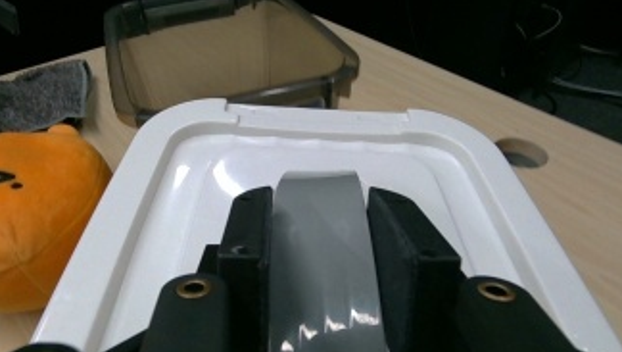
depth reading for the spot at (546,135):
441 mm
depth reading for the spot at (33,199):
232 mm
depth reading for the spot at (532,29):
1763 mm
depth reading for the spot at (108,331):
100 mm
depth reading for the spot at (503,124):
458 mm
